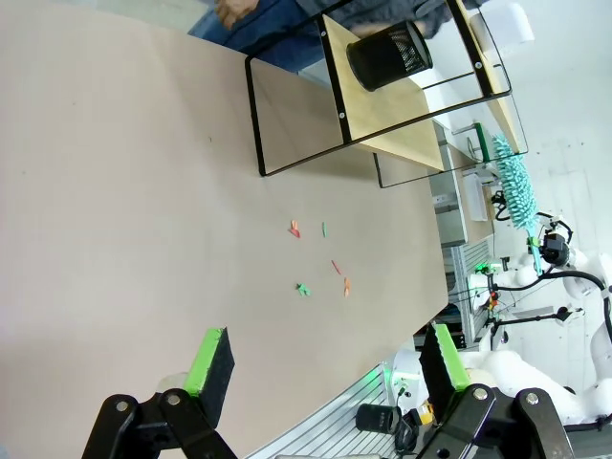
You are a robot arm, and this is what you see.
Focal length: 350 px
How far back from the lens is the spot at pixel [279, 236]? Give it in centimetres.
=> 52 cm.
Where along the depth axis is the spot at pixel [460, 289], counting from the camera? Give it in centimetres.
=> 194 cm.
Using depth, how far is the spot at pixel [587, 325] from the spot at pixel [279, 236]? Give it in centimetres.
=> 392 cm.
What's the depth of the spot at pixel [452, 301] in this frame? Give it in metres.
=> 1.97 m.
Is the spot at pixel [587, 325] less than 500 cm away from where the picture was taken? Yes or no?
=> Yes.
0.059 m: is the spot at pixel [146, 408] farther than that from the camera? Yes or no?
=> Yes.
